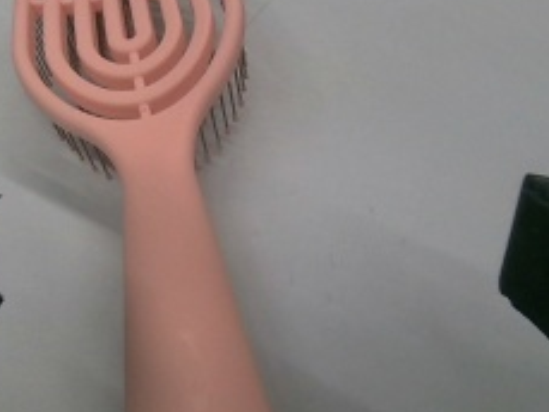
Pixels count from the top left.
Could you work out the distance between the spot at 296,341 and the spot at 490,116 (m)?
The distance is about 0.108 m.
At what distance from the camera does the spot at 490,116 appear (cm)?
The depth is 18.9 cm.
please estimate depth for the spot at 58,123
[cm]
Close to 14.2 cm.
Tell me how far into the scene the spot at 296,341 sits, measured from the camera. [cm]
Around 13.6 cm.
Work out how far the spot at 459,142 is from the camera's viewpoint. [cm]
Approximately 18.1 cm.
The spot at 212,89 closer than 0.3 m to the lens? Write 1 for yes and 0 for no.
1
